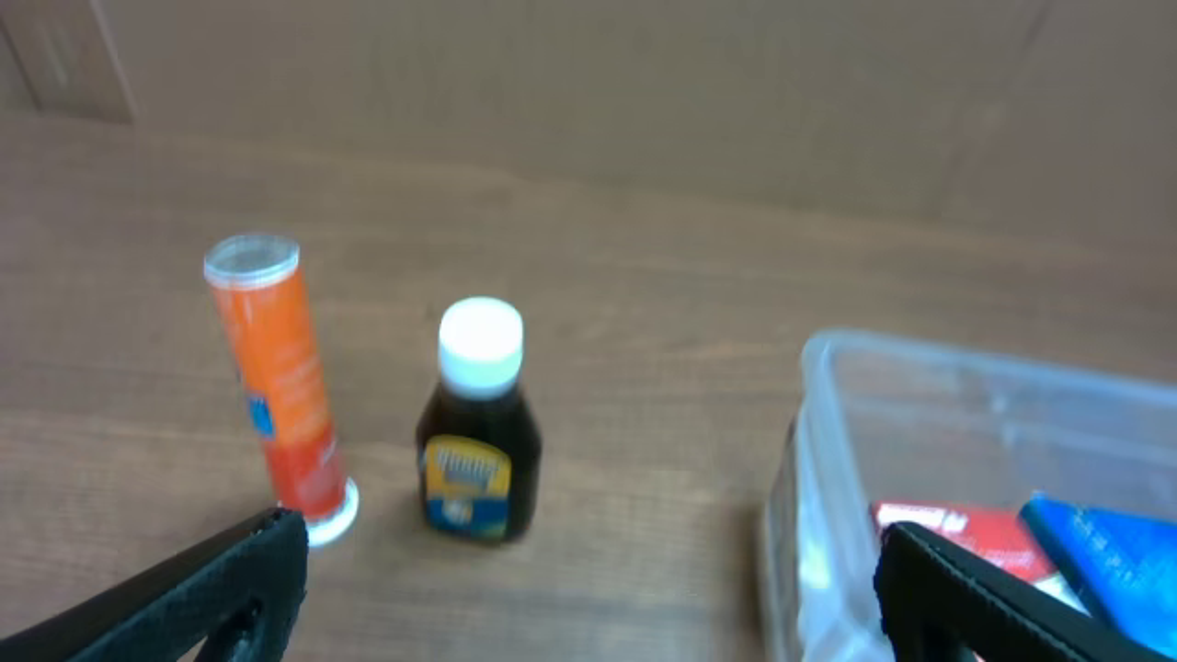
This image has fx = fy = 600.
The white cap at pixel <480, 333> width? Best guess: 29 millimetres.
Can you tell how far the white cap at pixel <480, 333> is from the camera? About 211 millimetres from the camera.
